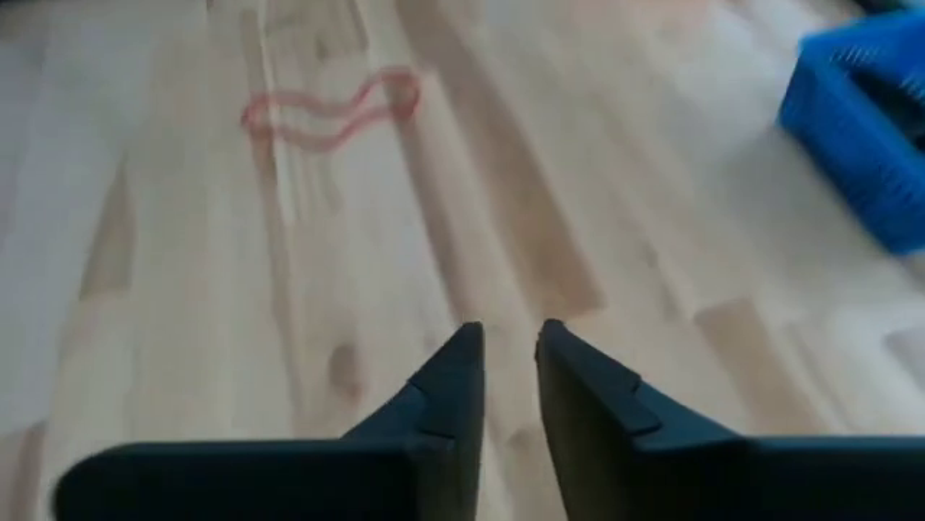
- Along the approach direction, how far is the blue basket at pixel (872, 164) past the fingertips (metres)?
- approximately 0.179 m
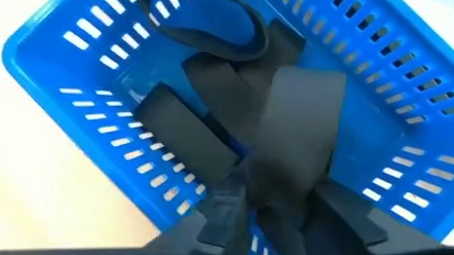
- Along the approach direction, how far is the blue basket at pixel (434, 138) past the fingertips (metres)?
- approximately 0.036 m
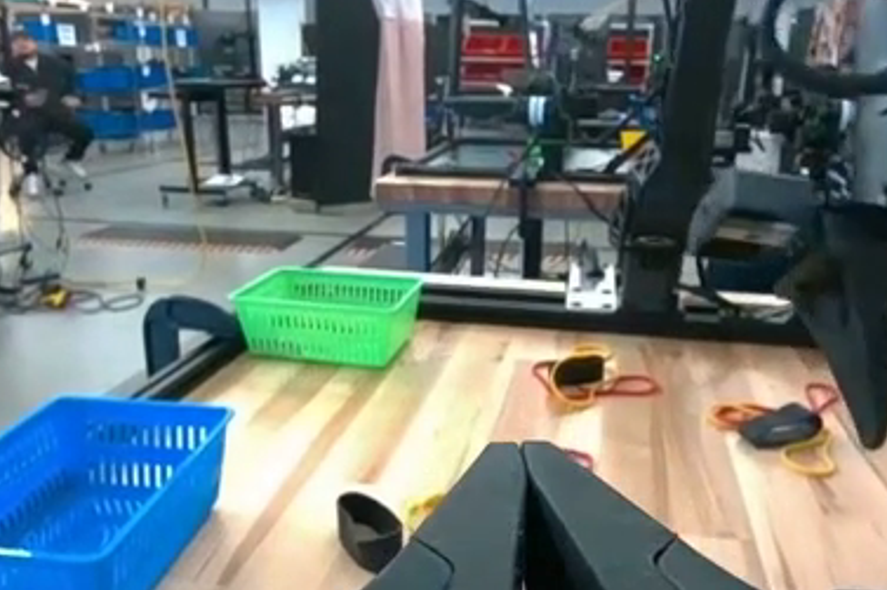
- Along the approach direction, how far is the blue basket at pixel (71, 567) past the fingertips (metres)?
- approximately 0.161 m
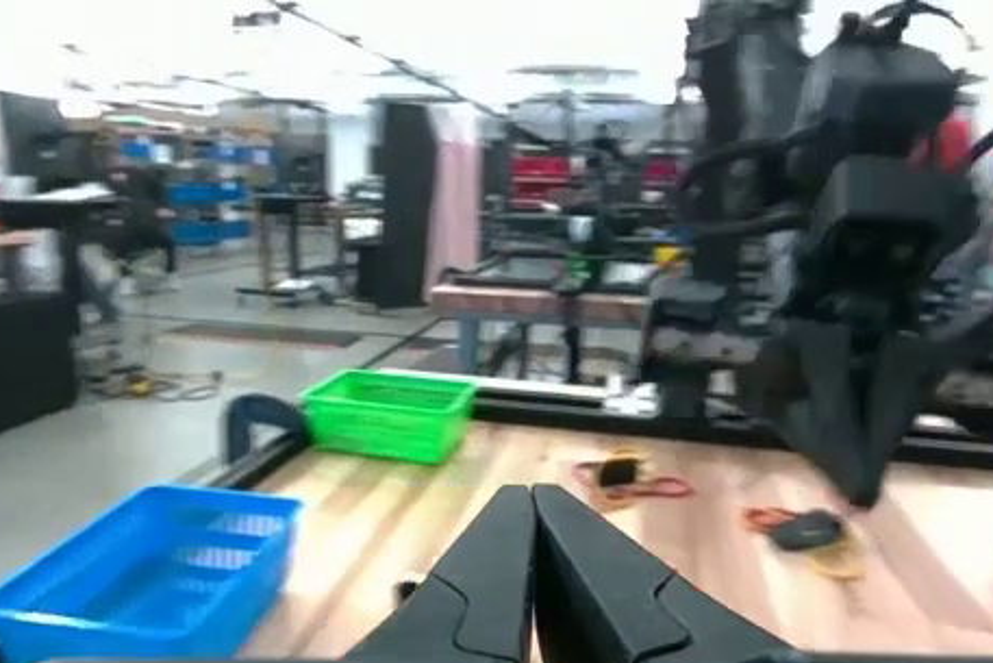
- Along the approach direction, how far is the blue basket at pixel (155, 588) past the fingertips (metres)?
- approximately 0.279 m
